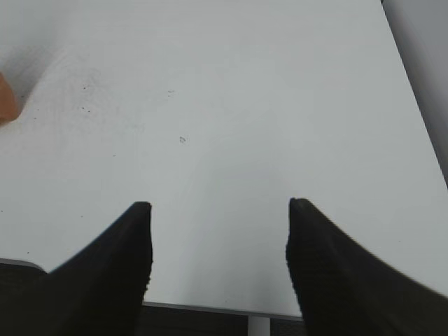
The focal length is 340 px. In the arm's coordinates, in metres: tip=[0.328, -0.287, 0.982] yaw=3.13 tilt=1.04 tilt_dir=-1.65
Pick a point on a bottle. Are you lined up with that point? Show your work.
Bottle: pixel (5, 101)
Going straight down, the gripper lands at: (190, 329)
Gap right in the picture ≈ -0.215 m
Gap up in the picture ≈ 0.228 m
Picture right, in the arm's axes = (cos(yaw), sin(yaw)) = (cos(3.13), sin(3.13)) = (-1.000, 0.012)
Picture up, in the arm's axes = (-sin(yaw), cos(yaw)) = (-0.012, -1.000)
Move = gap right × picture right + gap up × picture up = -0.215 × (-1.000, 0.012) + 0.228 × (-0.012, -1.000) = (0.212, -0.231) m
New position = tip + move = (0.328, -0.287) + (0.212, -0.231) = (0.540, -0.518) m
Distance to move = √(0.212² + (-0.231)²) = 0.314 m
Lined up (within 0.02 m)? 0.314 ≥ 0.02, so no
